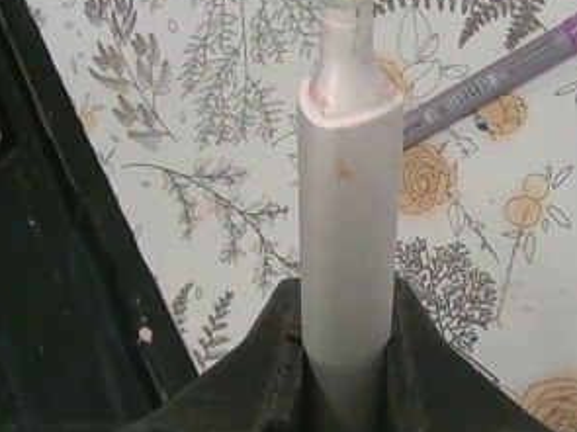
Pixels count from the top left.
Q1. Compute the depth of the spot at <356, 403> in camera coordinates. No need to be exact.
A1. 11 centimeters

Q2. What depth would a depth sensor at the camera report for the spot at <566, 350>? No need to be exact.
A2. 25 centimeters

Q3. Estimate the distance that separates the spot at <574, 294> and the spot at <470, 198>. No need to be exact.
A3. 5 centimeters

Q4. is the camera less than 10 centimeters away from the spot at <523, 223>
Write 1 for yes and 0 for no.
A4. 0

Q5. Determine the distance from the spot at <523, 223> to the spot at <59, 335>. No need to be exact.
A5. 21 centimeters

